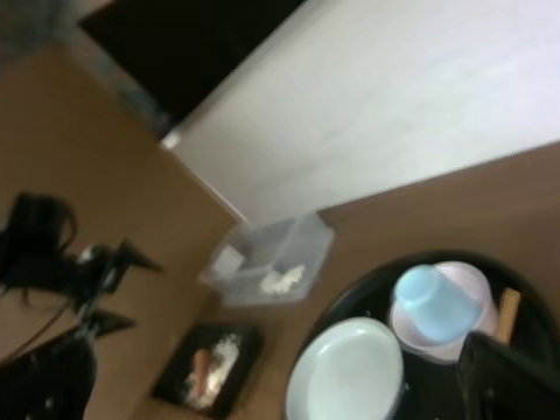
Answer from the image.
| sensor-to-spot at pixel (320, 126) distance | 771 mm |
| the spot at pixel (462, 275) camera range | 455 mm |
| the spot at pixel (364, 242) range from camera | 718 mm |
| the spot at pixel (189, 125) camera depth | 973 mm |
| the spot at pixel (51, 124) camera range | 917 mm |
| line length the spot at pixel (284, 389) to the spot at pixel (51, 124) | 821 mm |
